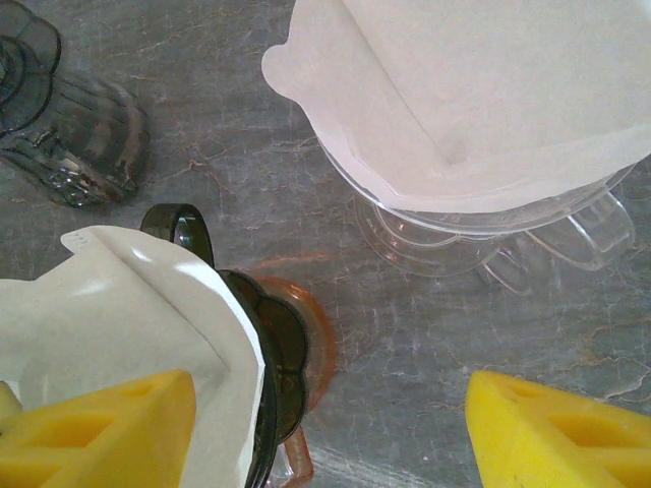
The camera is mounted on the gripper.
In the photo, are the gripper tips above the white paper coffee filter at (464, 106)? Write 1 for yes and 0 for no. 0
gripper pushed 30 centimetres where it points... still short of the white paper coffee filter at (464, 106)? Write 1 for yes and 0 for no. 0
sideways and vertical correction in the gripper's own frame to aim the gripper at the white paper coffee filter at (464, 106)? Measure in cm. right by 5.8 and up by 5.0
